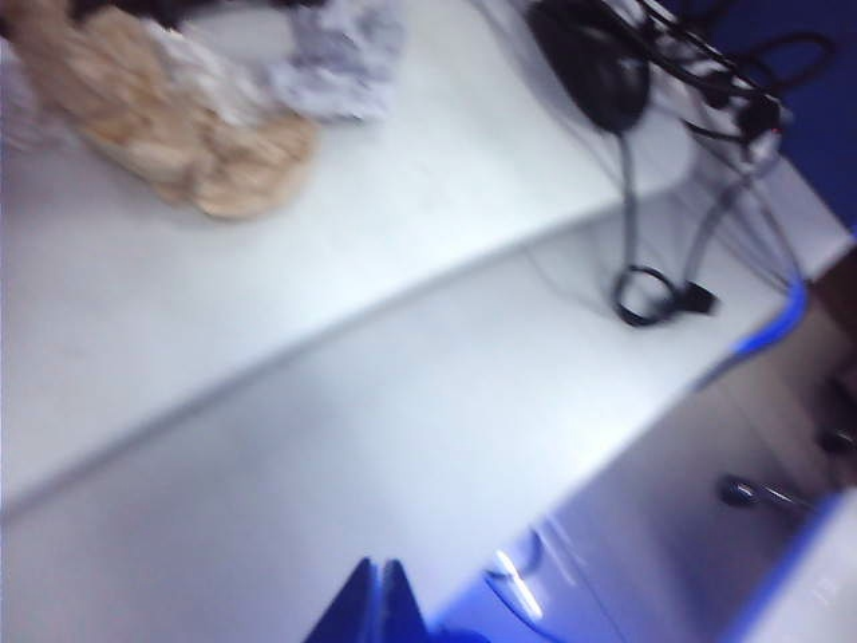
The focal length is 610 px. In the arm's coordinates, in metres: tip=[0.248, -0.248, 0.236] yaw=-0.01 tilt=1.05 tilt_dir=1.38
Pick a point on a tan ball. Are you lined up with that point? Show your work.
Tan ball: at (173, 126)
Where the gripper would land, going straight down: (270, 628)
Error right in the image ≈ -0.073 m
Error up in the image ≈ 0.171 m
Image right, in the arm's axes = (cos(yaw), sin(yaw)) = (cos(-0.01), sin(-0.01)) = (1.000, -0.010)
Image up, in the arm's axes = (-sin(yaw), cos(yaw)) = (0.010, 1.000)
Move = error right × image right + error up × image up = -0.073 × (1.000, -0.010) + 0.171 × (0.010, 1.000) = (-0.071, 0.172) m
New position = tip + move = (0.248, -0.248) + (-0.071, 0.172) = (0.177, -0.076) m
Length of the move = √((-0.071)² + 0.172²) = 0.186 m
Lined up (within 0.02 m)? 0.186 ≥ 0.02, so no
